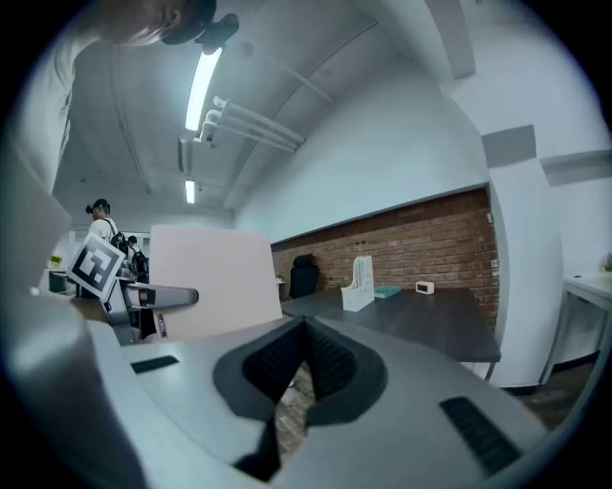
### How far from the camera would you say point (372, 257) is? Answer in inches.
49.6 inches.

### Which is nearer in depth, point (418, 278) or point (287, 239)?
Point (418, 278).

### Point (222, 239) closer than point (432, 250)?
Yes.

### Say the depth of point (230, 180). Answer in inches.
129.6 inches.

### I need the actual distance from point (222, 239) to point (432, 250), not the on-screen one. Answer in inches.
49.8 inches.

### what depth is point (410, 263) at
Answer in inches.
39.4 inches.

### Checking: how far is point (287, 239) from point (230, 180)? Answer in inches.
101.2 inches.

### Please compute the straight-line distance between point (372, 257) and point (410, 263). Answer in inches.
13.5 inches.

